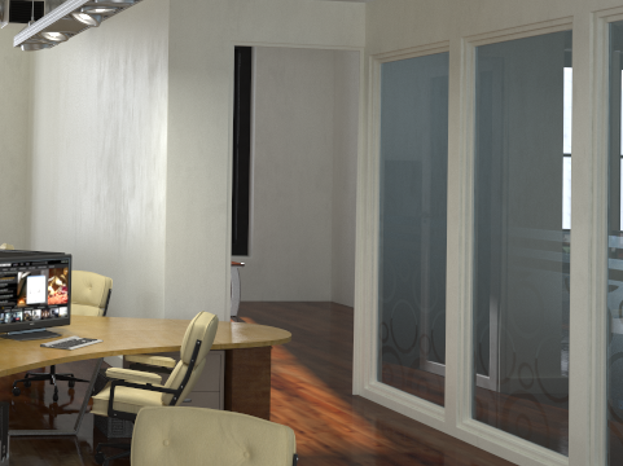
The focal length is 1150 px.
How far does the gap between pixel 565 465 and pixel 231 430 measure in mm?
4098

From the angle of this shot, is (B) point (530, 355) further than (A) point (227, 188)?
No

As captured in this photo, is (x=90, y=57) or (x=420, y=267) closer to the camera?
(x=420, y=267)

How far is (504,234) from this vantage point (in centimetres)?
857

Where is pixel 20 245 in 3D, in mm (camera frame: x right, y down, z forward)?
(-4086, 211, 15985)

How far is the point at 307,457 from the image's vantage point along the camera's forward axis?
808 cm

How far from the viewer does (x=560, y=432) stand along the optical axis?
805cm

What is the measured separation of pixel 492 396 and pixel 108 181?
180 inches

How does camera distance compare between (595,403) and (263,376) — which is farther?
(263,376)

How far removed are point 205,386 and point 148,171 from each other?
101 inches

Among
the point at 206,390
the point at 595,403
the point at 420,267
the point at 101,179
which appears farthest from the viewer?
the point at 101,179

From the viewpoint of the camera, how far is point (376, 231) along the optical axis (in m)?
10.3

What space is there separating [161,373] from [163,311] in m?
1.62

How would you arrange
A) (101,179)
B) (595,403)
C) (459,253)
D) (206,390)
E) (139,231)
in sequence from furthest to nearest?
(101,179) → (139,231) → (459,253) → (206,390) → (595,403)

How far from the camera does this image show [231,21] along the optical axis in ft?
32.1

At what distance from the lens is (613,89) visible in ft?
24.6

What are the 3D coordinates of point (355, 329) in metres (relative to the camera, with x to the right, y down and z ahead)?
(0.35, 0.83, 10.41)

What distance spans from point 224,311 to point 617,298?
3475 mm

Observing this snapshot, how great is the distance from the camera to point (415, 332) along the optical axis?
973cm

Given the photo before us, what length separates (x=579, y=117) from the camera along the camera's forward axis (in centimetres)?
766

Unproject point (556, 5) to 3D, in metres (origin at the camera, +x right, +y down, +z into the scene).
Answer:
(1.54, -1.48, 7.85)

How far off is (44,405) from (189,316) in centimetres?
146

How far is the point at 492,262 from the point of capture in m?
8.71
